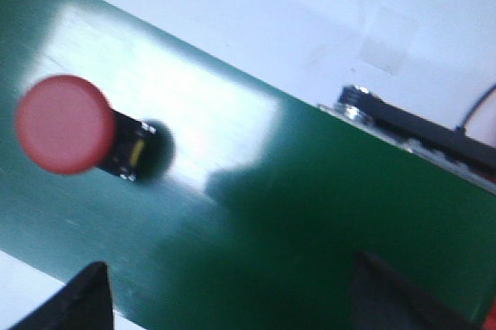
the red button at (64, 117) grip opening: 3.5 cm.
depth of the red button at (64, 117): 16.2 cm.
